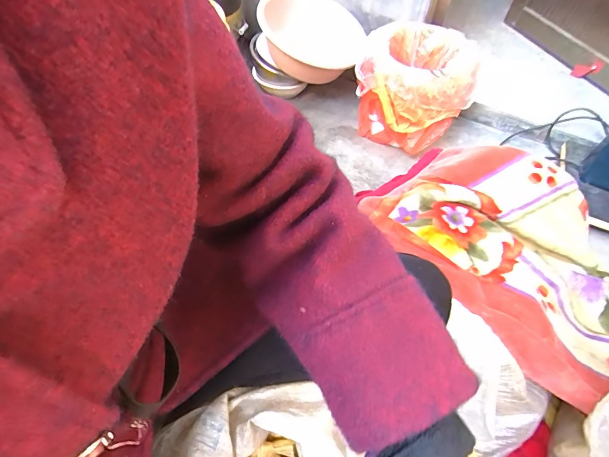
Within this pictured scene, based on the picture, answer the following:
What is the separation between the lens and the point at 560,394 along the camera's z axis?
19.46 inches

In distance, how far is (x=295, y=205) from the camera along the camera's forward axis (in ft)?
0.745

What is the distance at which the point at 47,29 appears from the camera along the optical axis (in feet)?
0.305

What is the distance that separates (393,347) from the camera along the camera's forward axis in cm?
19.3

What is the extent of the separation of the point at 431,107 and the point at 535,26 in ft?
3.152

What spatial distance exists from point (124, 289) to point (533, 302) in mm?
661

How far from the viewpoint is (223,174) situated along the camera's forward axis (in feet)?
0.634

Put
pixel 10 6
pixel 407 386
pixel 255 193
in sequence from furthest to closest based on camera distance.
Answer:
1. pixel 255 193
2. pixel 407 386
3. pixel 10 6

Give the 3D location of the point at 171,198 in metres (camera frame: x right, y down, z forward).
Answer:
(-0.053, -0.012, 0.136)

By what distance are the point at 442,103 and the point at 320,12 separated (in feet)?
1.768

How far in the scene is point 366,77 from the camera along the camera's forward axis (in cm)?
90.4

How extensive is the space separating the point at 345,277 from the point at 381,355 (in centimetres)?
5.0

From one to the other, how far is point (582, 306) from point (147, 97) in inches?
33.13

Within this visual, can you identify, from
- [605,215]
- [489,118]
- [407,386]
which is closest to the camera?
[407,386]

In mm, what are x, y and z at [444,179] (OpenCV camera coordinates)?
(288, -101, 698)

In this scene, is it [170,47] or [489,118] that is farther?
[489,118]

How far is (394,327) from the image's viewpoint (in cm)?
19.9

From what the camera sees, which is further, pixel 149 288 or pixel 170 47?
pixel 149 288

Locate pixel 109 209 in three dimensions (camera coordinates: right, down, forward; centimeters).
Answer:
(-6.6, -0.6, 11.5)

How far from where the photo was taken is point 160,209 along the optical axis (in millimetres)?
133

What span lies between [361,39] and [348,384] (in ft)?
3.519

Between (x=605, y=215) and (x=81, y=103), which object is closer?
(x=81, y=103)

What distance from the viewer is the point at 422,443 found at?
184mm
